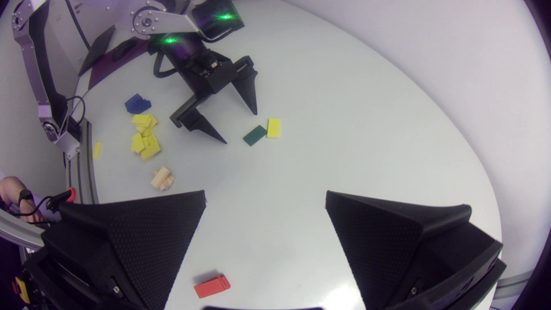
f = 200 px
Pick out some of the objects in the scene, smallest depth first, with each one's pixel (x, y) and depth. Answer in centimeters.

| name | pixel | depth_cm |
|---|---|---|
| red block | [219, 284] | 21.5 |
| beige wooden block | [163, 173] | 30.4 |
| yellow block | [138, 144] | 32.3 |
| yellow block | [152, 149] | 33.2 |
| yellow block | [137, 119] | 33.7 |
| dark green block | [259, 132] | 36.0 |
| yellow block | [273, 126] | 36.4 |
| blue block | [136, 104] | 37.3 |

